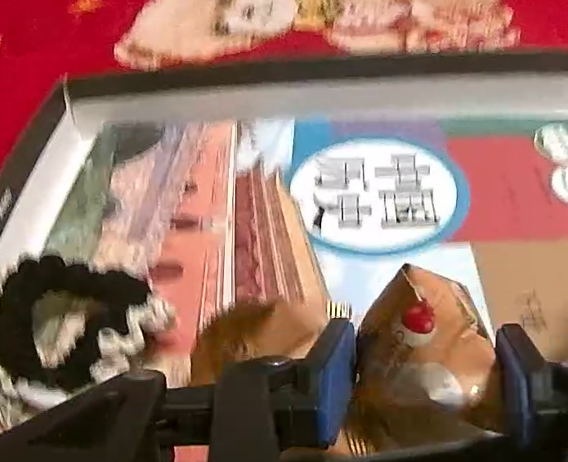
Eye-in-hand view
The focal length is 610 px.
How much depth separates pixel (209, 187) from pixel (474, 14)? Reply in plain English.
14.0 cm more distance.
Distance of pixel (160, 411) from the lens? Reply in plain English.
It's 9.5 cm away.
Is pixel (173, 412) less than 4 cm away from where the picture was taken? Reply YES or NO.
NO
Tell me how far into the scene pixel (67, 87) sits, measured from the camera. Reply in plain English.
About 30.6 cm from the camera.
